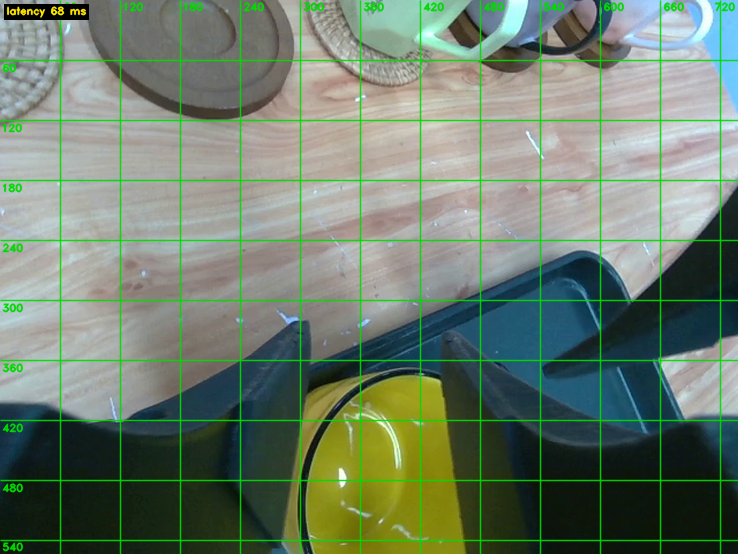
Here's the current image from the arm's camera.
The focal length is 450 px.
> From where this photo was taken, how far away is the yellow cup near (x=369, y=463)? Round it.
24 cm
